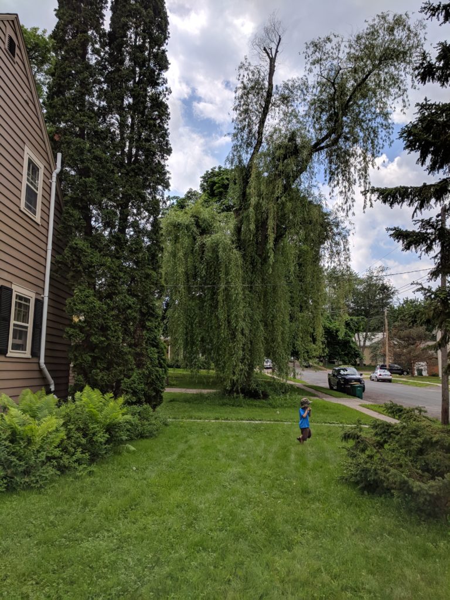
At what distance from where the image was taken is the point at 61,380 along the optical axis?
9672 mm

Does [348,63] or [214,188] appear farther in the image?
[214,188]

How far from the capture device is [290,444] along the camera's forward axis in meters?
7.47

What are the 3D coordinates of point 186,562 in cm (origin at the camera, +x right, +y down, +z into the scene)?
(-32, 218, 320)

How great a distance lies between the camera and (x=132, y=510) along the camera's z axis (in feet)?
13.7

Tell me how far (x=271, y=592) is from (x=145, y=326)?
6696 millimetres

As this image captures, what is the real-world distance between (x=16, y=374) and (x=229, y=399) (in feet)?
26.5

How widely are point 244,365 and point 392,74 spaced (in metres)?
10.7

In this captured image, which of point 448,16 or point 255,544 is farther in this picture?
point 448,16

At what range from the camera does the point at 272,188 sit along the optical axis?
511 inches

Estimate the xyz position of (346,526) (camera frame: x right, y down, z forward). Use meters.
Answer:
(1.25, 2.33, 3.96)

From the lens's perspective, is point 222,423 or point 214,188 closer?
point 222,423

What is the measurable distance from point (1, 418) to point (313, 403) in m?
11.4

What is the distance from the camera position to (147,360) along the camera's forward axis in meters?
8.86

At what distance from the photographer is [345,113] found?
41.9 feet

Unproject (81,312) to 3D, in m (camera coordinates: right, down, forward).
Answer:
(-2.96, 0.25, 7.96)

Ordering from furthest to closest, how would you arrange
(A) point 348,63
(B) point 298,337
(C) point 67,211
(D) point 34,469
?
(B) point 298,337 > (A) point 348,63 > (C) point 67,211 > (D) point 34,469

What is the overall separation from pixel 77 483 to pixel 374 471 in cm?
372

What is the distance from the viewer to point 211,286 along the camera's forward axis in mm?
13812

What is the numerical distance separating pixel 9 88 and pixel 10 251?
3187 millimetres

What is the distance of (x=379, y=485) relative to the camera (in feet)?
15.6

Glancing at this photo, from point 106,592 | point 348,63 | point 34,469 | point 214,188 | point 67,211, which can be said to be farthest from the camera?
point 214,188

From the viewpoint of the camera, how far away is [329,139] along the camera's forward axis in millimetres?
13195
